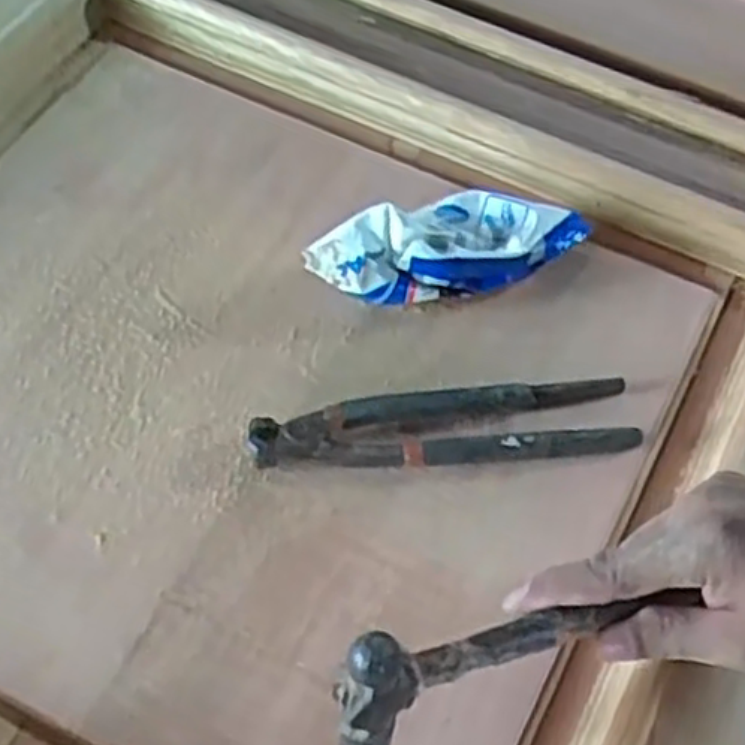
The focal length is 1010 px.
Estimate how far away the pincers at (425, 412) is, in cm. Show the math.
Edge pixels: (253, 456), (636, 429)
True size ~ 21.7 cm
Apparent size = sqrt((636 - 253)**2 + (456 - 429)**2) = 384 px
Distance from the camera = focal length * true size / apparent size = 1010 * 21.7 / 384 = 57.1 cm
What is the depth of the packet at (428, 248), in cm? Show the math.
Edge pixels: (304, 266), (589, 226)
True size ~ 17.6 cm
Apparent size = sqrt((589 - 304)**2 + (266 - 226)**2) = 288 px
Distance from the camera = focal length * true size / apparent size = 1010 * 17.6 / 288 = 61.7 cm
